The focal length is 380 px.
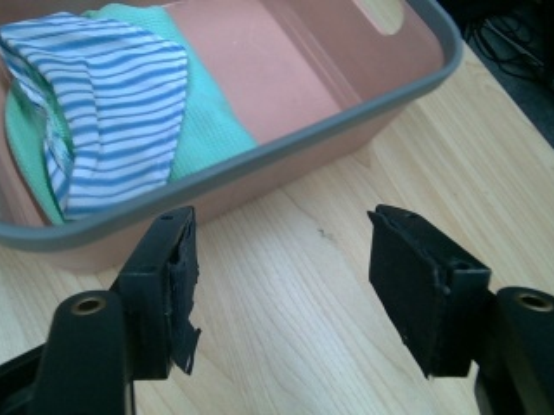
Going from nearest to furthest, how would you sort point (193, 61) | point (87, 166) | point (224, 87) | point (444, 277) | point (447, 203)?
1. point (444, 277)
2. point (87, 166)
3. point (193, 61)
4. point (224, 87)
5. point (447, 203)

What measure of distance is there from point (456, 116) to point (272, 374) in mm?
264

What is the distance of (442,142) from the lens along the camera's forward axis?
0.317m

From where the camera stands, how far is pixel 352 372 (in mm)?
222

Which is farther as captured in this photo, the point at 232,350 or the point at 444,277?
the point at 232,350

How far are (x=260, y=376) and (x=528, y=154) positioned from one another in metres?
0.298

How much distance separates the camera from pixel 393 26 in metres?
0.266

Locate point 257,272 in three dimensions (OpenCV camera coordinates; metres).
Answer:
(-0.012, 0.040, 0.229)

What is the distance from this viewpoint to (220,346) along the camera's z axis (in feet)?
0.679

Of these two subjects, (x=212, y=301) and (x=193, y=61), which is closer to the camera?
(x=212, y=301)

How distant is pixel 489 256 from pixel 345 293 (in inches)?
4.76

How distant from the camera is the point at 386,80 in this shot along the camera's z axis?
0.902 ft

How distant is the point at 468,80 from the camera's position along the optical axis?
358mm

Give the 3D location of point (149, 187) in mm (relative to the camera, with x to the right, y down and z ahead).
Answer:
(-70, -11, 203)

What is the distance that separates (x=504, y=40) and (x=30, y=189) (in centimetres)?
185.9

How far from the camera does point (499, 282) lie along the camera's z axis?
0.909 ft

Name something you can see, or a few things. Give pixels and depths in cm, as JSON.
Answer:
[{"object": "green cloth", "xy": [206, 111], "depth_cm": 22.9}]

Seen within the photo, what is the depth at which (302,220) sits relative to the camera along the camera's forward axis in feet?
0.827
